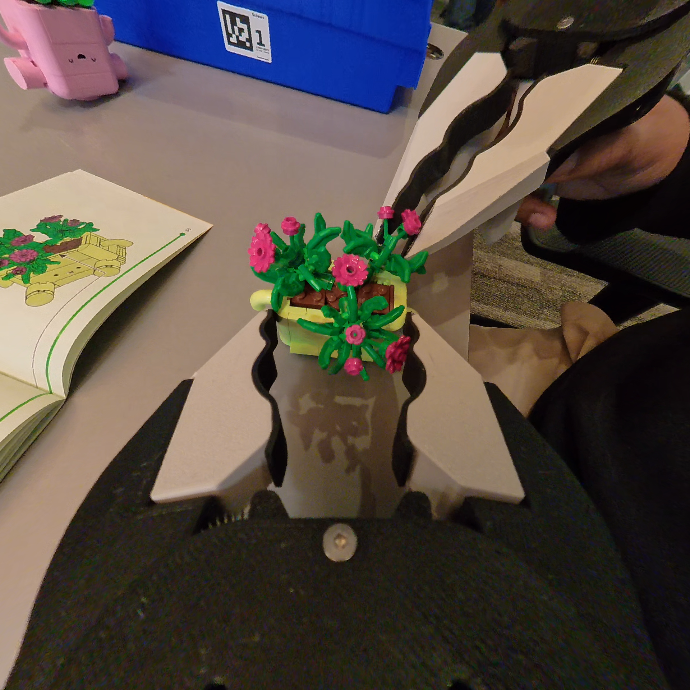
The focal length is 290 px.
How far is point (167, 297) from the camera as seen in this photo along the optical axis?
0.570ft

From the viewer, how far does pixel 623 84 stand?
0.352ft

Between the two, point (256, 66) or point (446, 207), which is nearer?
point (446, 207)

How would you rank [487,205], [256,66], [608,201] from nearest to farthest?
1. [487,205]
2. [608,201]
3. [256,66]

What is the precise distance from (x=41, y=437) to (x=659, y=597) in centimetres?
28.7

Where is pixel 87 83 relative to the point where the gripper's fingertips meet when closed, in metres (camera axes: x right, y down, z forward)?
(-0.191, -0.180, 0.062)

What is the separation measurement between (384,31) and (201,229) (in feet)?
0.679

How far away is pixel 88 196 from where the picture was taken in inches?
7.41

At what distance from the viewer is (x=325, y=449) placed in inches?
6.01

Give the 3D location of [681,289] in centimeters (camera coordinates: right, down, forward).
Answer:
(31.6, -5.2, 27.2)

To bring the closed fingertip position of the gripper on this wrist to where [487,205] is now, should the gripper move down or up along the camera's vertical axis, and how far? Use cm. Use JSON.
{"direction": "up", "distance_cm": 4.4}

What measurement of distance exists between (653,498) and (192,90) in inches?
16.70

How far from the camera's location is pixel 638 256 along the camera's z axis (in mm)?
280

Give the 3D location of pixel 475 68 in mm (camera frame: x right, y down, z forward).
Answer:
(63, -132, 138)

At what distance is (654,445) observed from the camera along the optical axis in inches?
6.05

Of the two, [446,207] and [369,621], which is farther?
[446,207]

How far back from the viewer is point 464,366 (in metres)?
0.099

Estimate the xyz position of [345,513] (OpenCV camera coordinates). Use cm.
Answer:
(0.0, 8.3, 14.2)

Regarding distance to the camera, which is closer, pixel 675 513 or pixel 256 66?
pixel 675 513

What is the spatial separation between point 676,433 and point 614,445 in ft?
0.087

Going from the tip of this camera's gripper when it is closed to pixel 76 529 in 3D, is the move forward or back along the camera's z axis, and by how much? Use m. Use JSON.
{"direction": "back", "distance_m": 0.097}

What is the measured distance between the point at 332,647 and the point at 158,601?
0.088 feet

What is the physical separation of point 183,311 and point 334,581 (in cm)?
16.8

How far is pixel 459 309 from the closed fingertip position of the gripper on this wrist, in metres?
0.093

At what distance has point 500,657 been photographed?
1.53 inches

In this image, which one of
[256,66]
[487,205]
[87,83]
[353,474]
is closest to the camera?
[487,205]

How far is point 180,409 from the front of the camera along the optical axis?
8.1 centimetres
